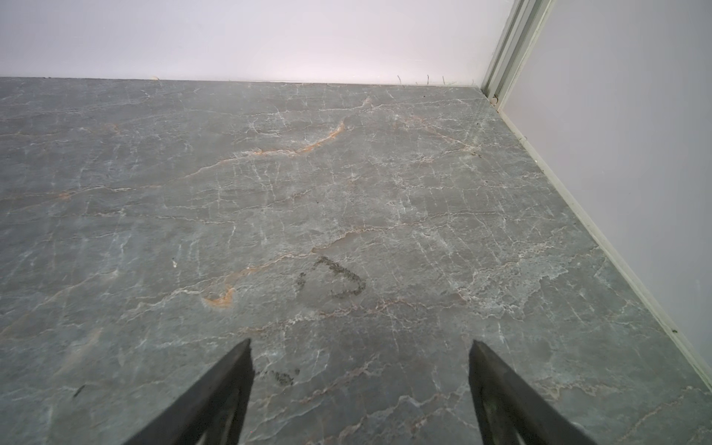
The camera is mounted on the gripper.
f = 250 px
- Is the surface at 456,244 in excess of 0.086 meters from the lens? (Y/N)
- Y
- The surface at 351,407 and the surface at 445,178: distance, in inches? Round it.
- Approximately 8 inches.
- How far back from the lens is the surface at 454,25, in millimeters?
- 369 millimeters from the camera.
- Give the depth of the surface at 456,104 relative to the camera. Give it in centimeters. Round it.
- Depth: 35 centimeters.
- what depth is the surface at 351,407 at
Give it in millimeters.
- It's about 138 millimeters away.
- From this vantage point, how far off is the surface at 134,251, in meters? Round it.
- I'd estimate 0.19 meters.
